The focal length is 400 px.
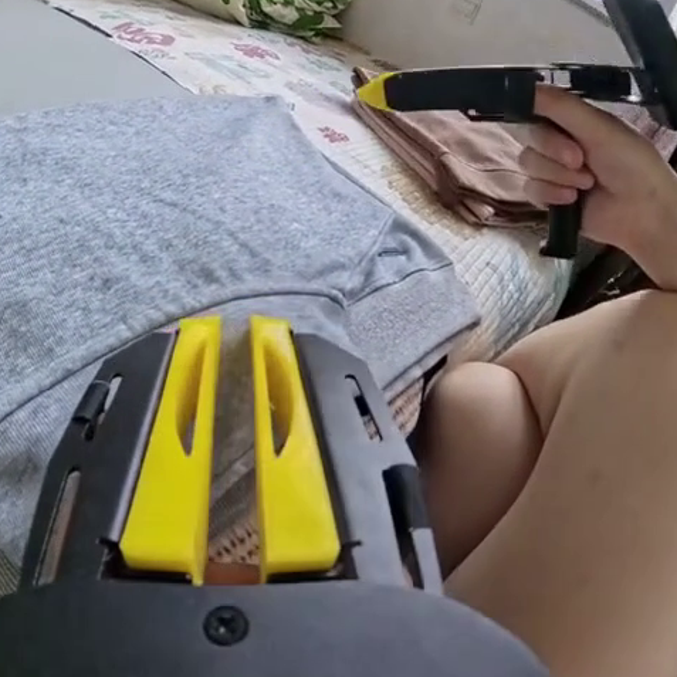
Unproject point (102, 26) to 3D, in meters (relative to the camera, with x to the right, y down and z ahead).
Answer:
(-0.510, -0.744, 0.643)

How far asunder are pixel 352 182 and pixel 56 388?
1.315ft

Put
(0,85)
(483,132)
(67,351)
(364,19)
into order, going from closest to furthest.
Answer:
1. (67,351)
2. (0,85)
3. (483,132)
4. (364,19)

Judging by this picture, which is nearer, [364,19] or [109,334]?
[109,334]

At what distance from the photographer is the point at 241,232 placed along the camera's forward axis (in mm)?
282

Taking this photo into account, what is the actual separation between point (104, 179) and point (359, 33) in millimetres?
1718

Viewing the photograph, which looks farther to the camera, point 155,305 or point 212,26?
point 212,26

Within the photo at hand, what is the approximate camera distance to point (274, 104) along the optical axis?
1.707 feet

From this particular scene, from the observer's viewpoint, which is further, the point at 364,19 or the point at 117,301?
the point at 364,19

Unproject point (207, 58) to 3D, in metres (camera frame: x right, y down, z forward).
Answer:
(-0.248, -0.596, 0.688)

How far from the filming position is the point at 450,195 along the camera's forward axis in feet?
2.020

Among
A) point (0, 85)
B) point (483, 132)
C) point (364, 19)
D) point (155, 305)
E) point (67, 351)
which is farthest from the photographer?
point (364, 19)

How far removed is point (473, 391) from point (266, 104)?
1.523 ft

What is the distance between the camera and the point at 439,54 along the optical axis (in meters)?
1.329

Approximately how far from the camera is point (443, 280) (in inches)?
16.27

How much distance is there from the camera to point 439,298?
390 mm

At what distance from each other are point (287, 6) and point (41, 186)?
4.801ft

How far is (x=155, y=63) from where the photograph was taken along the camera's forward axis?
563 millimetres

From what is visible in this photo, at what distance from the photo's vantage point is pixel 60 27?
0.526m

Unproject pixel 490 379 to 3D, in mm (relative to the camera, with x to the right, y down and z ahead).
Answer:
(146, 39, 375)

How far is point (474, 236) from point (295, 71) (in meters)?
0.630

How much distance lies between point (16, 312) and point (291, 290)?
0.174 meters

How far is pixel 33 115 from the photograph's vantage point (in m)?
0.275
